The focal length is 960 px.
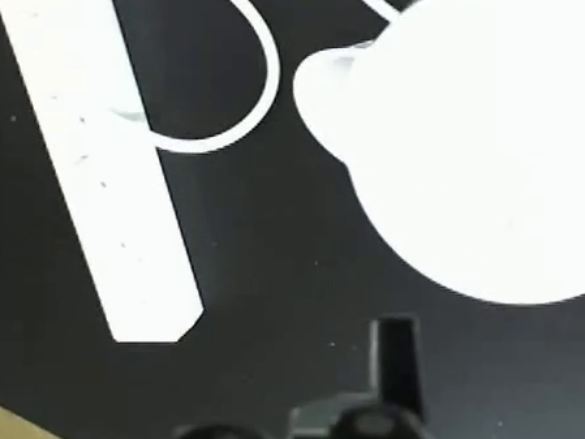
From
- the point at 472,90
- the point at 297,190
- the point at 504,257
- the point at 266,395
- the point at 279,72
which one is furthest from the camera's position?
the point at 266,395

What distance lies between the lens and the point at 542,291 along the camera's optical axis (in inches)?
13.77

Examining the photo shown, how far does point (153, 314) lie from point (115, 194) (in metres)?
0.084

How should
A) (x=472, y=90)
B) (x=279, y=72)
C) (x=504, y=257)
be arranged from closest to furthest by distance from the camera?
(x=472, y=90), (x=504, y=257), (x=279, y=72)

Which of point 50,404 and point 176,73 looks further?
point 50,404

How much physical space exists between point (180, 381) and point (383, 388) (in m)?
0.570

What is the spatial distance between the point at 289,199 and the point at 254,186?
0.024 m

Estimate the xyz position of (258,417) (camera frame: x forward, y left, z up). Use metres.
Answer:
(0.683, 0.024, -0.142)

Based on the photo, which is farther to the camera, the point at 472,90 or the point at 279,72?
the point at 279,72

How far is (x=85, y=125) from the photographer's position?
596 mm

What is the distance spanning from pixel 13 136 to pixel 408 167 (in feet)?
1.251

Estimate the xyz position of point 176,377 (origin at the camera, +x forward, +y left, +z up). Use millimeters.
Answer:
(695, 83, -114)

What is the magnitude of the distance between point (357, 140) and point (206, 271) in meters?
0.309

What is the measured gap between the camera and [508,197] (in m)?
0.338

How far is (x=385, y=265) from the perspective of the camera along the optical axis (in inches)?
23.15

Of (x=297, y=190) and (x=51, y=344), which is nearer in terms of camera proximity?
(x=297, y=190)

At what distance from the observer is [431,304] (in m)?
0.587

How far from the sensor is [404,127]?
0.342 m

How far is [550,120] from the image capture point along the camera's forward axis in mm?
321

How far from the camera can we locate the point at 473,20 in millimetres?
320

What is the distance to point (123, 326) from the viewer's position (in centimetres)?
64.3

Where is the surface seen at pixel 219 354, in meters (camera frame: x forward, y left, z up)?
(0.672, 0.050, -0.095)

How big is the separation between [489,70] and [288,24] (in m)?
0.238
